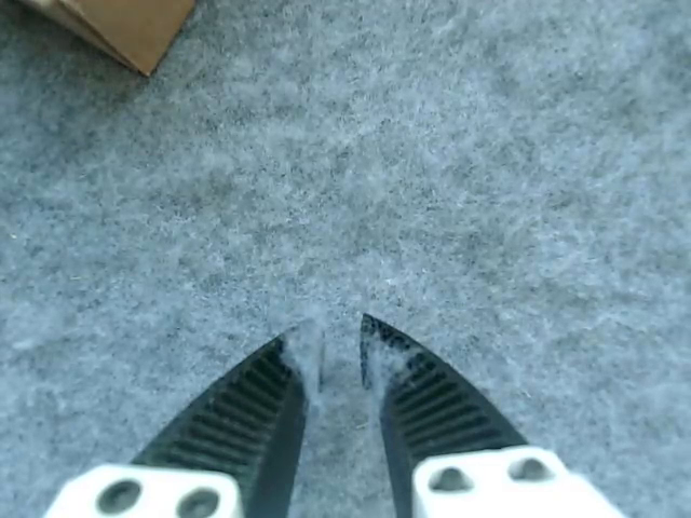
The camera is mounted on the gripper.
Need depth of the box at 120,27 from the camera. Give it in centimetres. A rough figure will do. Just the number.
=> 12
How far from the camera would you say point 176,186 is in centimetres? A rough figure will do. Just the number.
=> 14
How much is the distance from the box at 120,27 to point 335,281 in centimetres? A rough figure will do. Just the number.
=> 9
